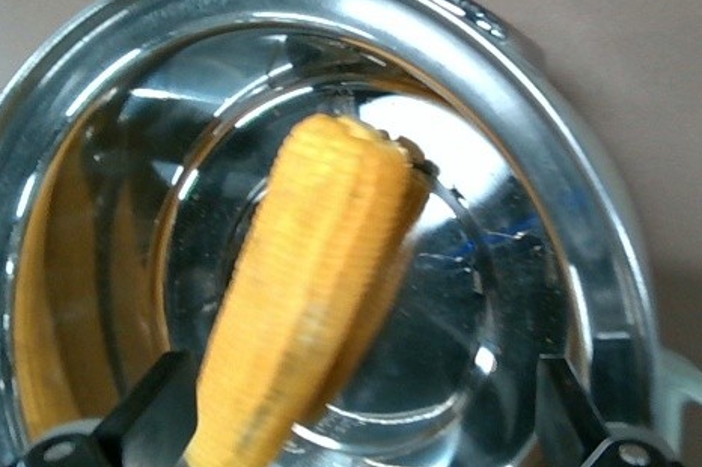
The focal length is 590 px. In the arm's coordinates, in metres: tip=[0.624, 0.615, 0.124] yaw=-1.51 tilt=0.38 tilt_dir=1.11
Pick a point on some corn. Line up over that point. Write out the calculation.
Corn: at (327, 223)
Where the gripper would land: (443, 318)
Error right in the picture ≈ -0.020 m
Error up in the picture ≈ 0.040 m
Picture right, in the arm's axes = (cos(yaw), sin(yaw)) = (cos(-1.51), sin(-1.51)) = (0.061, -0.998)
Picture up, in the arm's axes = (-sin(yaw), cos(yaw)) = (0.998, 0.061)
Move = error right × picture right + error up × picture up = -0.020 × (0.061, -0.998) + 0.040 × (0.998, 0.061) = (0.039, 0.022) m
Goal = tip + move = (0.624, 0.615) + (0.039, 0.022) = (0.663, 0.637) m
Length of the move = √(0.039² + 0.022²) = 0.045 m
Lined up to begin with (within 0.02 m)? 0.045 ≥ 0.02, so no
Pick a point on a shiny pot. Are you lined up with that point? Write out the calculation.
Shiny pot: at (94, 214)
Where the gripper would land: (443, 318)
Error right in the picture ≈ -0.124 m
Error up in the picture ≈ 0.044 m
Picture right, in the arm's axes = (cos(yaw), sin(yaw)) = (cos(-1.51), sin(-1.51)) = (0.061, -0.998)
Picture up, in the arm's axes = (-sin(yaw), cos(yaw)) = (0.998, 0.061)
Move = error right × picture right + error up × picture up = -0.124 × (0.061, -0.998) + 0.044 × (0.998, 0.061) = (0.036, 0.126) m
Goal = tip + move = (0.624, 0.615) + (0.036, 0.126) = (0.660, 0.741) m
Length of the move = √(0.036² + 0.126²) = 0.131 m
Lined up (within 0.02 m)? 0.131 ≥ 0.02, so no
